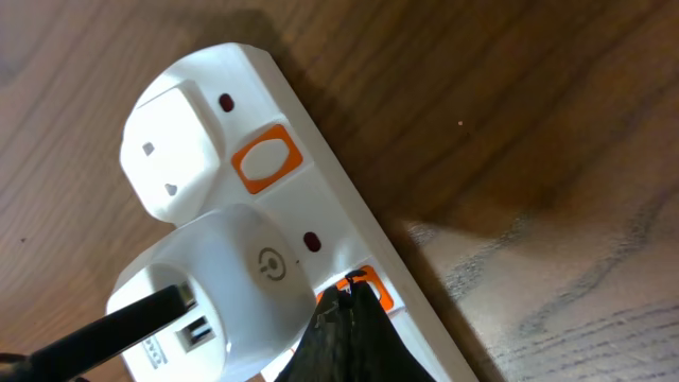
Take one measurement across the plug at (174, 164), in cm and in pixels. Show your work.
Actual size ≈ 4.6 cm
Edges: (141, 105), (199, 209)
Size in pixels = √((199 − 141)² + (209 − 105)²) = 119 px
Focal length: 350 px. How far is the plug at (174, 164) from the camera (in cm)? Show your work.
Distance from the camera = focal length × actual size ÷ size in pixels = 350 × 4.6 ÷ 119 = 13.5 cm
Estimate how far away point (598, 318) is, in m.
0.102
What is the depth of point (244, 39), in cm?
13.9
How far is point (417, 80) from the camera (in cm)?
11.3
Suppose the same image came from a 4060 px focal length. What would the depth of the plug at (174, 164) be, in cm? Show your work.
Distance from the camera = focal length × actual size ÷ size in pixels = 4060 × 4.6 ÷ 119 = 156.9 cm
